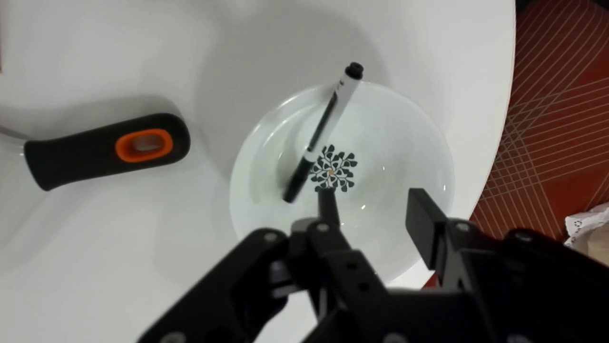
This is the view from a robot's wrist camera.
which way does the marker at [354, 70] move in the image to get to the thick black handle at [92, 154], up or down?
Down.
The white bowl at [386, 156] is fixed in place; which horizontal direction should the thick black handle at [92, 154] be shifted to reach it?
Right.
Express, in the camera's frame, the shift needed to bring the white bowl at [386, 156] to the location of the marker at [354, 70]: left/right, up/down, forward/back.
3.6 centimetres left, then 4.5 centimetres up, then 7.7 centimetres back.
Is the thick black handle at [92, 154] too wide for gripper fingers that max out at 8 centimetres?
No.
